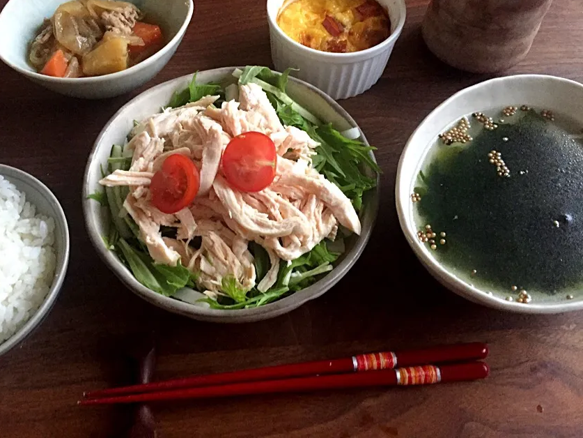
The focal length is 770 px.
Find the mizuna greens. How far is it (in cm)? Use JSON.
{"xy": [290, 273], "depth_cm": 41.6}
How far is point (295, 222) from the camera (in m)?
0.414
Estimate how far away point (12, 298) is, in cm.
40.8
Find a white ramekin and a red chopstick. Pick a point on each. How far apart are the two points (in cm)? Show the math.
White ramekin: at (327, 63), depth ≈ 48.3 cm
Red chopstick: at (314, 383), depth ≈ 40.3 cm
Offset across the image ≈ 18.2 cm
Depth offset = 48.3 − 40.3 = 8.0 cm
Total distance = √(offset across the image² + depth offset²) = √(18.2² + 8.0²) = 19.9 cm
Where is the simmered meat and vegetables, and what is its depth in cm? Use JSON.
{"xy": [92, 38], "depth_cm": 51.3}
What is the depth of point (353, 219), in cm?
41.8
